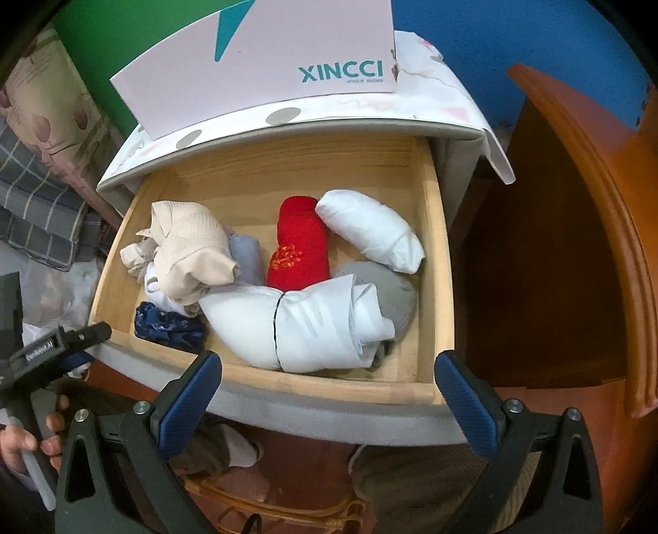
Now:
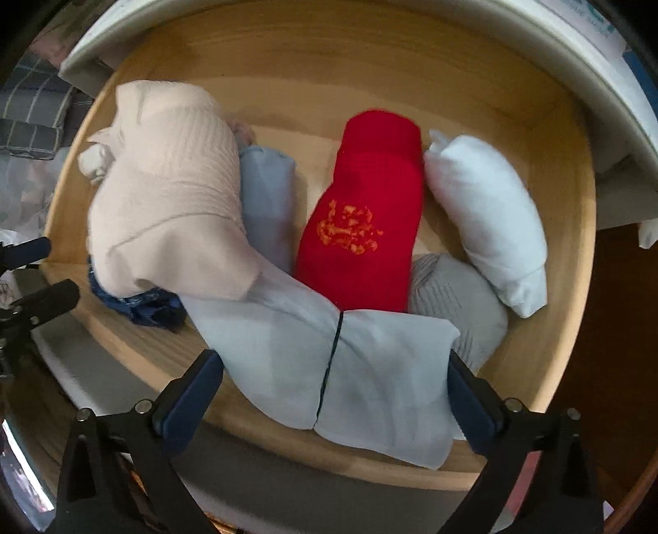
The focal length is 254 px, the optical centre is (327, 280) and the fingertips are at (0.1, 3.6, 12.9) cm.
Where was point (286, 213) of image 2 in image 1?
[256, 264]
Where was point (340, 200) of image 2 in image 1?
[280, 247]
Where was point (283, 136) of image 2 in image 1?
[250, 228]
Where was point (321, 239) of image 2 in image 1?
[274, 268]
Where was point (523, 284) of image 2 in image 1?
[396, 251]
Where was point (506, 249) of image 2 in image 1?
[370, 235]
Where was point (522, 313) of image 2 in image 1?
[410, 270]
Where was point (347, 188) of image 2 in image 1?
[282, 239]
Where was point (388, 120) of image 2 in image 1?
[298, 200]
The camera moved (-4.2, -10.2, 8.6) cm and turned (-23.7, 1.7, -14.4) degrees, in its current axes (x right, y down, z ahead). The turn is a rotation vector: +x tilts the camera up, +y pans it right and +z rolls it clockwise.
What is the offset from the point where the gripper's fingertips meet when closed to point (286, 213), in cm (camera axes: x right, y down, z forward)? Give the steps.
In image 1: (256, 264)
Lens distortion: small
Without the rotation = (256, 264) rotated by (23.7, -1.7, 14.4) degrees = (259, 127)
Parallax in y = 127 − 213 = -86 px
Pixels from centre = 127 − 280 = -153 px
Depth = (focal length × move down − pixels from centre × move ahead) / parallax = (254 × (-10.2) − (-153) × 8.6) / (-86) = (-2590.8 − (-1315.8)) / (-86) = -1275 / (-86) = 14.8 cm
Right of the camera = (x − centre x) × depth / focal length = (286 − 327) × 14.8 / 254 = -2.4 cm
Down from the camera = (y − centre y) × depth / focal length = (213 − 280) × 14.8 / 254 = -3.9 cm
Offset = (right, down, depth) − fingertips = (-2.4, -3.9, 14.8) − (0.1, 3.6, 12.9) = (-2.5, -7.5, 1.9) cm
Between the fingers? no
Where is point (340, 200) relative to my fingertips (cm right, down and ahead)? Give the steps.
In image 1: (280, 247)
Lens distortion: small
Without the rotation = (280, 247) rotated by (23.7, -1.7, 14.4) degrees = (290, 113)
Parallax in y = 113 − 200 = -87 px
Pixels from centre = 113 − 280 = -167 px
Depth = (focal length × move down − pixels from centre × move ahead) / parallax = (254 × (-10.2) − (-167) × 8.6) / (-87) = (-2590.8 − (-1436.2)) / (-87) = -1154.6 / (-87) = 13.3 cm
Right of the camera = (x − centre x) × depth / focal length = (340 − 327) × 13.3 / 254 = 0.7 cm
Down from the camera = (y − centre y) × depth / focal length = (200 − 280) × 13.3 / 254 = -4.2 cm
Offset = (right, down, depth) − fingertips = (0.7, -4.2, 13.3) − (0.1, 3.6, 12.9) = (0.6, -7.8, 0.4) cm
Between the fingers? no
